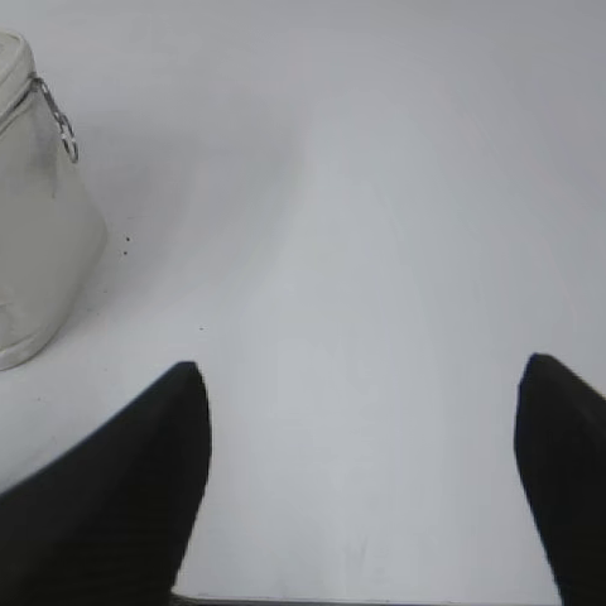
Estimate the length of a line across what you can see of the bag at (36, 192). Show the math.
Real size ~ 16.0 cm
Endpoints: (36, 73), (36, 354)
Size in the image = 354 - 73 = 281 px
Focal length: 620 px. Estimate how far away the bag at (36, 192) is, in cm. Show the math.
Distance = focal length * real size / size in the image = 620 * 16.0 / 281 = 35.3 cm
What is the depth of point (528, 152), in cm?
46.7
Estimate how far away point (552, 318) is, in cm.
38.1
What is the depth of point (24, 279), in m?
0.346
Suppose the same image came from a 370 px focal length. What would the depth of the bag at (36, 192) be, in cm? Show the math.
Distance = focal length * real size / size in the image = 370 * 16.0 / 281 = 21.1 cm
